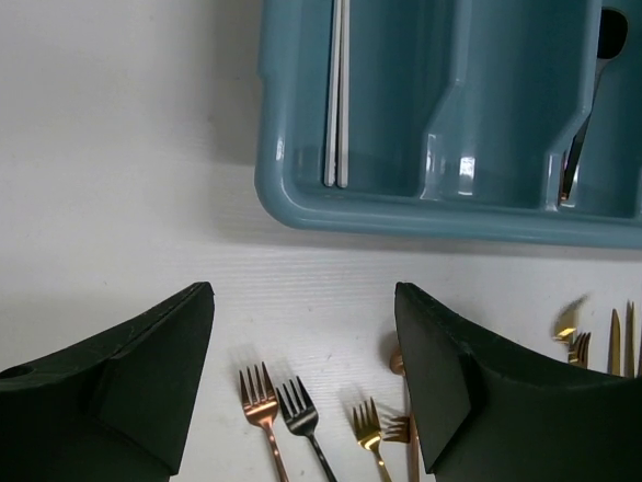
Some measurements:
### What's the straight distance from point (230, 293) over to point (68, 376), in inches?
Roughly 10.1 inches.

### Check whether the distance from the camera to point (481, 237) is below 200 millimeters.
No.

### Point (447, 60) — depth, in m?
0.297 meters, roughly.

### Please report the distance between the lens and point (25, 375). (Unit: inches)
The depth is 2.8 inches.

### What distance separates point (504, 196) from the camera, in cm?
Close to 38.0 centimeters.

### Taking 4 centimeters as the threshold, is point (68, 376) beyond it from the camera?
Yes.

